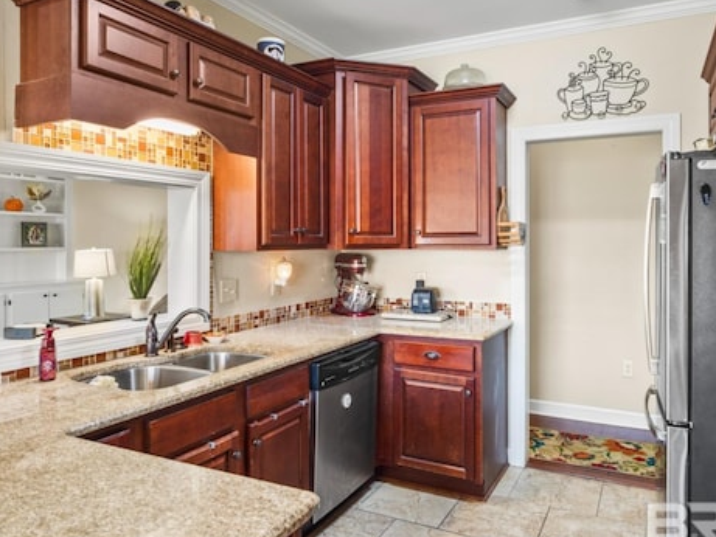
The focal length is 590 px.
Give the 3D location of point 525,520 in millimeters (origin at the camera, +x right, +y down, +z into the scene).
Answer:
(837, 1265, 3000)

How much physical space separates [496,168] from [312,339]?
4.99 feet

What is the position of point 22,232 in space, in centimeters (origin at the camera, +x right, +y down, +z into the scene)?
(-194, -21, 333)

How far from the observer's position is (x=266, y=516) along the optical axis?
3.48 feet

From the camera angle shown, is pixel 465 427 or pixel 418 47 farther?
pixel 418 47

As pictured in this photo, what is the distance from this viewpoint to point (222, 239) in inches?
119

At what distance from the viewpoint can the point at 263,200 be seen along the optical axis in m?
2.95

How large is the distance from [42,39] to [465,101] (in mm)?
2314

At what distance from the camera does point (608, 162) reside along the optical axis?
14.9ft

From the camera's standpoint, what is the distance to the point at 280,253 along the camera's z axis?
3.62 metres

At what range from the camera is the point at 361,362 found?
3126mm

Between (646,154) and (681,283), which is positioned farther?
(646,154)

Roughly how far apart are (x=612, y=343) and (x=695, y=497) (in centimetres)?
234

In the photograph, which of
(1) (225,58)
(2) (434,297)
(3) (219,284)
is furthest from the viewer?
(2) (434,297)

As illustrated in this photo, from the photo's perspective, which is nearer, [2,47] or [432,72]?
[2,47]

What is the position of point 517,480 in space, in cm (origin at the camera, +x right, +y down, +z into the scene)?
(94, 125, 353)

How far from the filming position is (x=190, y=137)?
293 cm

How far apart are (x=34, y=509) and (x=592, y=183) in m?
4.39

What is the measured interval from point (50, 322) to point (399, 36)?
271cm

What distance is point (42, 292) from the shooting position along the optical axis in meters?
3.30

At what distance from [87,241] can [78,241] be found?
9cm

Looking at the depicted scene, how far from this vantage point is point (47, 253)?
3.27 metres

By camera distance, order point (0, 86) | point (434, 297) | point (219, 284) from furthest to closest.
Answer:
point (434, 297), point (219, 284), point (0, 86)
